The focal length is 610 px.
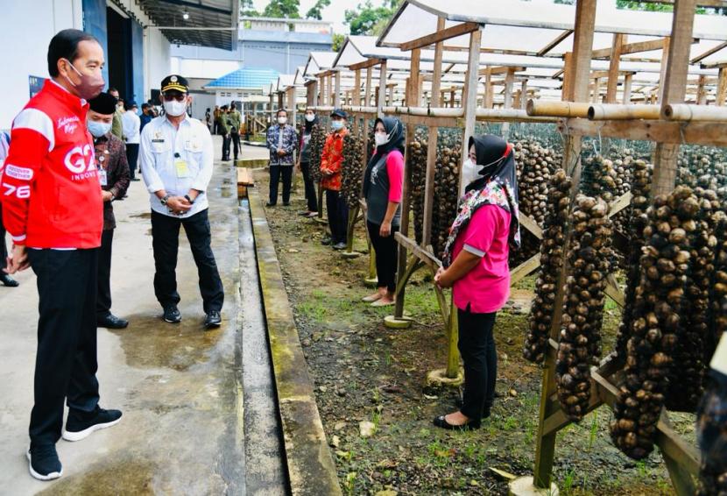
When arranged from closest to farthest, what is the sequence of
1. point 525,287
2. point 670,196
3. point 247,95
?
point 670,196, point 525,287, point 247,95

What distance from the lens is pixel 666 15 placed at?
5781 mm

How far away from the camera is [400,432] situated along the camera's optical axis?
157 inches

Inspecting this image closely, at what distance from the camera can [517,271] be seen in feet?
15.6

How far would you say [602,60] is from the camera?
9.77m

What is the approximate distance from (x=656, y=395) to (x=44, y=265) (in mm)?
2882

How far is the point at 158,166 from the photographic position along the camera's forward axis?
5.21 meters

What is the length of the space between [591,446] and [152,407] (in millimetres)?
2843

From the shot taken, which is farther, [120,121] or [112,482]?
[120,121]

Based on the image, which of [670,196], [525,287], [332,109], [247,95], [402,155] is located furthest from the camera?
[247,95]

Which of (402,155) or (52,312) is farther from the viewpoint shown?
(402,155)

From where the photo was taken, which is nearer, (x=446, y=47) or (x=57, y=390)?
(x=57, y=390)

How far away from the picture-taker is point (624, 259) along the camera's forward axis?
499cm

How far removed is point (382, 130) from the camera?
6035mm

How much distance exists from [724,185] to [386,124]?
12.2 ft

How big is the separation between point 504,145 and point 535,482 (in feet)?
6.16

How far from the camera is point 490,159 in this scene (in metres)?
3.64

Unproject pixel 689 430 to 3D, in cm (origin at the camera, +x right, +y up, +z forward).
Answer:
(222, -124, 416)

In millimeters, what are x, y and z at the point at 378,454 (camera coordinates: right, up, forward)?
(94, -1259, 3736)

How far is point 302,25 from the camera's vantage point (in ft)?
185

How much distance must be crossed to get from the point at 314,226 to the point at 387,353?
5866 millimetres

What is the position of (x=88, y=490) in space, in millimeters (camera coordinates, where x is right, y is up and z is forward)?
(-1405, -1235, 3121)

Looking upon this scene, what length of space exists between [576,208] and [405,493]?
71.1 inches
